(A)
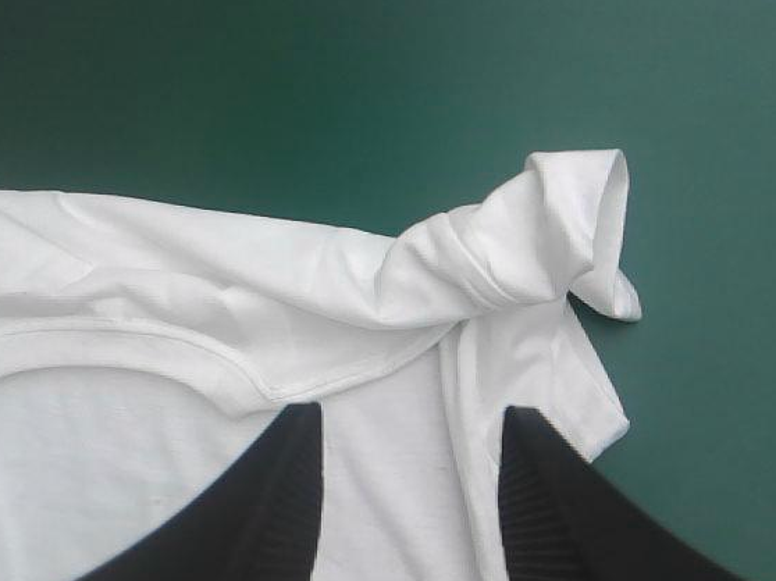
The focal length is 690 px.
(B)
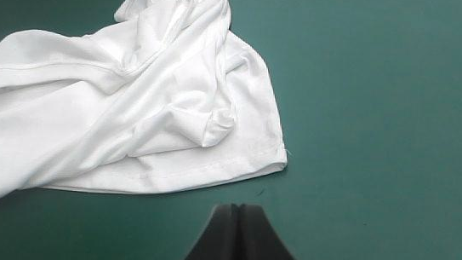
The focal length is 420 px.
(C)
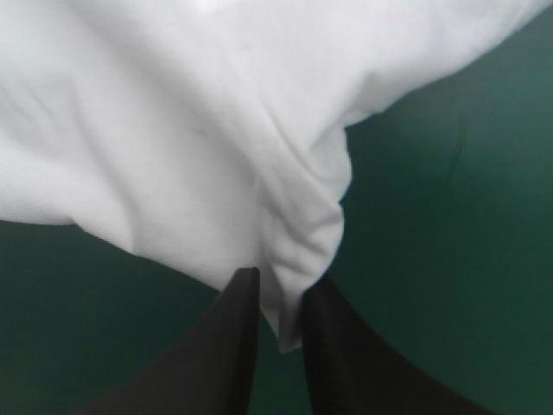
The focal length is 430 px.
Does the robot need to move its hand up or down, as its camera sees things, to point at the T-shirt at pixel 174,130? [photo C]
up
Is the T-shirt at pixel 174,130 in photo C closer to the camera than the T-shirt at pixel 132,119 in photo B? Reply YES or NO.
YES
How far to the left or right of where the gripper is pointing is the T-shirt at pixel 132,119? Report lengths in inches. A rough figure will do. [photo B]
left by 4 inches
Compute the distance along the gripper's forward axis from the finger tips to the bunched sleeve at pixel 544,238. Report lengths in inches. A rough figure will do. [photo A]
6 inches
